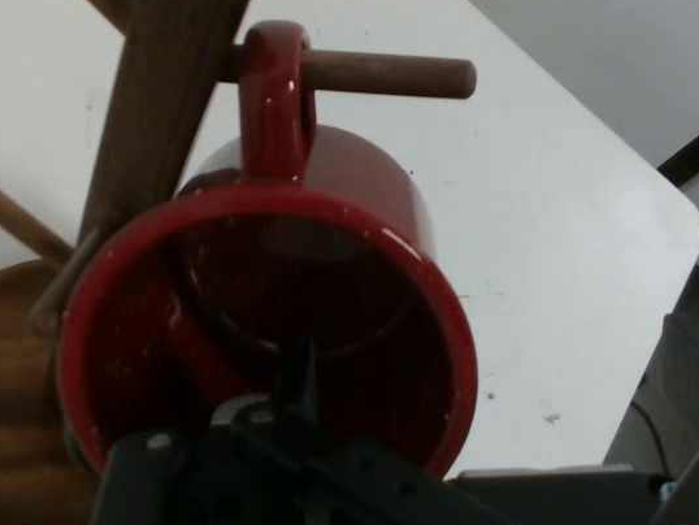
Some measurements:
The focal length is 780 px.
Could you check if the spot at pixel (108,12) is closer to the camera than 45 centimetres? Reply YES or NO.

YES

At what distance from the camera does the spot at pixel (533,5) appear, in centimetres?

98.1 centimetres

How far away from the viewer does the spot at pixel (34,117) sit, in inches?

18.3 inches

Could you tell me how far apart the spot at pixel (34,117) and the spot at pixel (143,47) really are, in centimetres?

31.4 centimetres

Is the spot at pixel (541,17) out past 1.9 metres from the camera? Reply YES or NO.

NO

